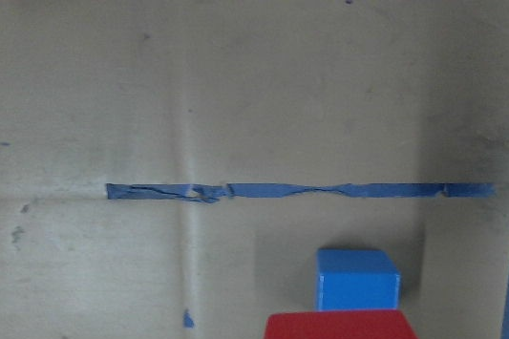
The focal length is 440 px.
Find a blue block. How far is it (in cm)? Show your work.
Location: (356, 279)
Edge pixels: (318, 280), (399, 280)
Size in the image = 399 - 318 = 81 px
Actual size ~ 4.9 cm
Depth = focal length * actual size / size in the image = 440 * 4.9 / 81 = 26.6 cm
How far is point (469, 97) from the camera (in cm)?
29.4
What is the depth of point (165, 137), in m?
0.295
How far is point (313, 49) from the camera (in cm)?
28.4
